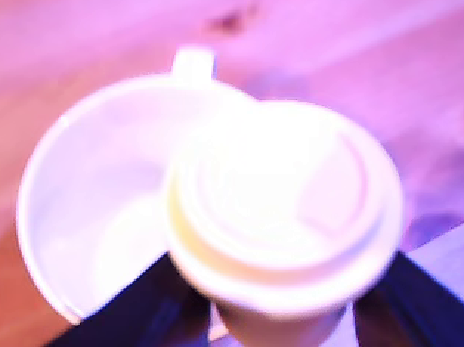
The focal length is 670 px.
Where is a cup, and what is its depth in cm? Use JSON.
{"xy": [284, 216], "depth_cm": 9.0}
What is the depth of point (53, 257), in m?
0.199
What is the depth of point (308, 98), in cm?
30.3
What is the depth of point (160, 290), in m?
0.102
